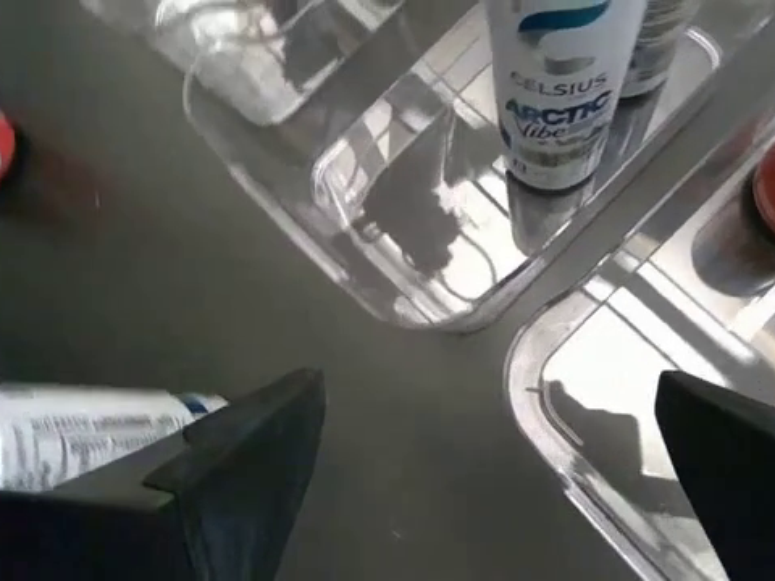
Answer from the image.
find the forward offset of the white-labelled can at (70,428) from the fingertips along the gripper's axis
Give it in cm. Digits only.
5.7
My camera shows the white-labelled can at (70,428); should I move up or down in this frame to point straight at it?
down
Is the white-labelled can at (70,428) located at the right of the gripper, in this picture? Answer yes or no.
no
